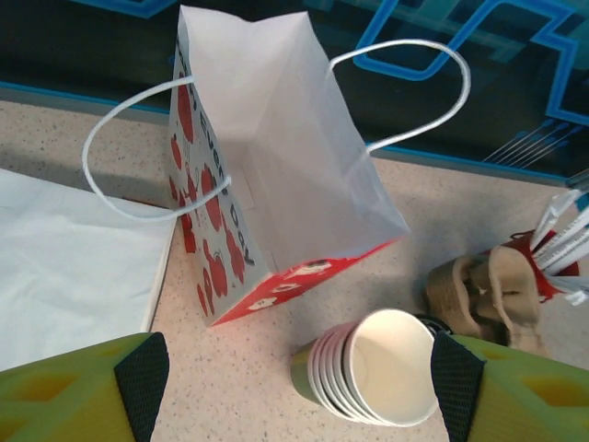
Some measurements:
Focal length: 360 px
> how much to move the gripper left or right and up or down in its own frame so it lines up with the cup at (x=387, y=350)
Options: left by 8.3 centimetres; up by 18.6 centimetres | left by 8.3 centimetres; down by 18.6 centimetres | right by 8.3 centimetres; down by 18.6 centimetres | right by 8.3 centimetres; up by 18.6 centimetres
right by 8.3 centimetres; down by 18.6 centimetres
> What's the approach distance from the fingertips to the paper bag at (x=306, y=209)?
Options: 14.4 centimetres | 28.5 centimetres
28.5 centimetres
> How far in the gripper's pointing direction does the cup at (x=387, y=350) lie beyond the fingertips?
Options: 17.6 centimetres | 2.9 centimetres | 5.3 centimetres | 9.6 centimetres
17.6 centimetres
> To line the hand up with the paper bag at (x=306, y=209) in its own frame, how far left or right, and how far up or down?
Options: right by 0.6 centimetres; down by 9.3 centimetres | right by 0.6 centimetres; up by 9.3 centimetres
right by 0.6 centimetres; down by 9.3 centimetres
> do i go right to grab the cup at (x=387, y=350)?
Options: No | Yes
Yes
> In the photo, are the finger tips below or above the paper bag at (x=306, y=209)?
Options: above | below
below
